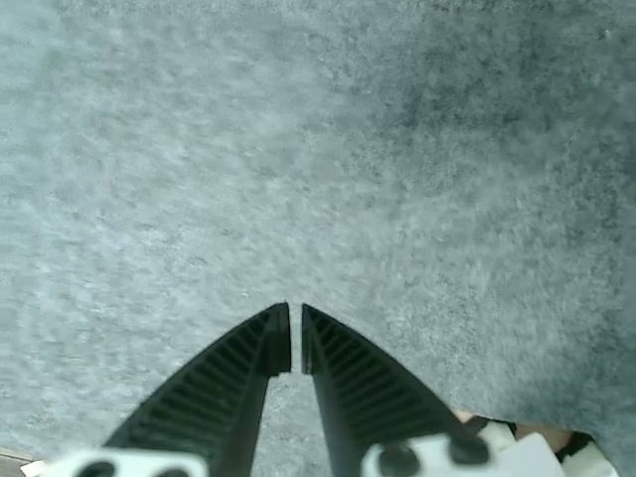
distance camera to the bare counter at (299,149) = 21 cm
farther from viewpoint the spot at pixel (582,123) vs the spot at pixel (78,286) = the spot at pixel (78,286)
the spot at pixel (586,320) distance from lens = 22 cm
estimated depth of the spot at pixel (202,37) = 20 cm
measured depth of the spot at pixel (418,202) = 21 cm
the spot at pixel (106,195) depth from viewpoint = 22 cm
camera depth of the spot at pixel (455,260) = 22 cm
